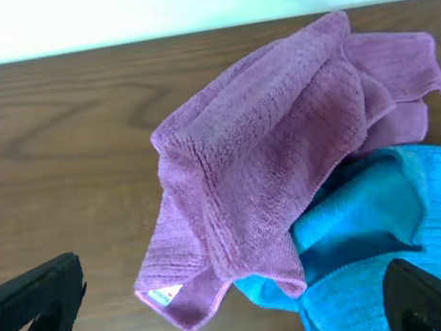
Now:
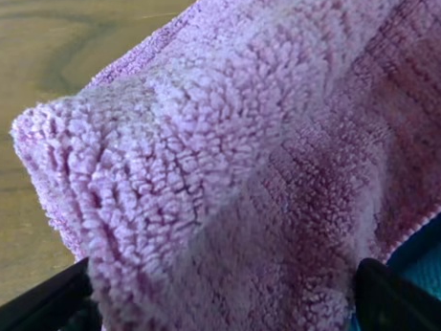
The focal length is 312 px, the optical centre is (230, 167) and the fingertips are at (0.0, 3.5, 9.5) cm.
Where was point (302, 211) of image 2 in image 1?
[269, 176]
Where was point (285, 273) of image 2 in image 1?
[261, 200]
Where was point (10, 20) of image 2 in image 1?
[110, 88]
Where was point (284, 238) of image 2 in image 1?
[262, 187]
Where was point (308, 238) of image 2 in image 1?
[272, 186]
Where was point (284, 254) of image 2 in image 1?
[261, 193]
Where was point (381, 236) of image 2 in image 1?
[308, 188]
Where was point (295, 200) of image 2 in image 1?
[266, 171]
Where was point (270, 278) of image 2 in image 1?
[255, 201]
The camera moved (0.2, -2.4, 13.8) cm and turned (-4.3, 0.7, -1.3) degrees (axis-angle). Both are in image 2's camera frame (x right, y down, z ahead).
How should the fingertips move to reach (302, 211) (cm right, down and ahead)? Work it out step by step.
In image 1: (269, 176)
Lens distortion: small
With the camera's turn undone = (269, 176) rotated by (4.3, -0.7, 1.3) degrees = (265, 153)
Parallax in y = 153 - 211 = -58 px
Pixels from centre = 153 - 167 = -14 px
Depth = (focal length * move down - pixels from centre * move ahead) / parallax = (312 * (-2.4) - (-14) * 13.8) / (-58) = (-748.8 - (-193.2)) / (-58) = -555.6 / (-58) = 9.6 cm
Right of the camera = (x - centre x) * depth / focal length = (302 - 230) * 9.6 / 312 = 2.2 cm
Down from the camera = (y - centre y) * depth / focal length = (211 - 167) * 9.6 / 312 = 1.4 cm
From the fingertips = (right, down, depth) - fingertips = (2.2, 1.4, 9.6) - (0.0, 3.5, 9.5) = (2.2, -2.1, 0.1) cm
Would closing now pinch that exact spot? no
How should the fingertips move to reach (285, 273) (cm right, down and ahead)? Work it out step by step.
In image 1: (261, 200)
Lens distortion: small
With the camera's turn undone = (261, 200) rotated by (4.3, -0.7, 1.3) degrees = (257, 177)
Parallax in y = 177 - 273 = -96 px
Pixels from centre = 177 - 167 = 10 px
Depth = (focal length * move down - pixels from centre * move ahead) / parallax = (312 * (-2.4) - 10 * 13.8) / (-96) = (-748.8 - 138) / (-96) = -886.8 / (-96) = 9.2 cm
Right of the camera = (x - centre x) * depth / focal length = (285 - 230) * 9.2 / 312 = 1.6 cm
Down from the camera = (y - centre y) * depth / focal length = (273 - 167) * 9.2 / 312 = 3.1 cm
From the fingertips = (right, down, depth) - fingertips = (1.6, 3.1, 9.2) - (0.0, 3.5, 9.5) = (1.6, -0.4, -0.3) cm
Would closing now pinch that exact spot? yes
